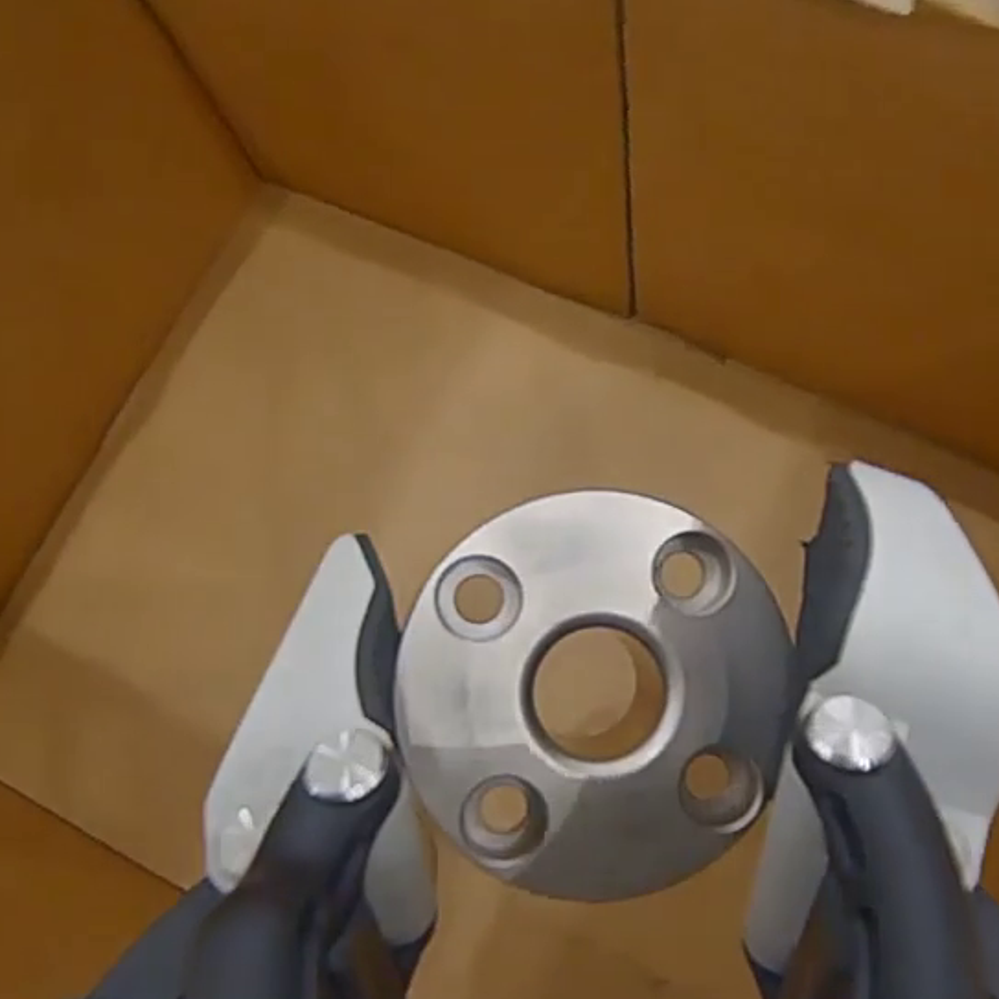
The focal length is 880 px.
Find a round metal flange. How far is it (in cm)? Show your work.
Position in the image: (619, 814)
Opposite edges: (593, 492), (593, 900)
Apparent span = 900 - 492 = 408 px
Actual span ~ 5.3 cm
Depth = focal length * actual span / apparent span = 880 * 5.3 / 408 = 11.4 cm
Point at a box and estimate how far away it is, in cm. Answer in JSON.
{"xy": [160, 118], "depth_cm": 25.4}
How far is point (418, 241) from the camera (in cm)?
29.7
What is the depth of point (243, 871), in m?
0.083
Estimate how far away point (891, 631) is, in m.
0.090
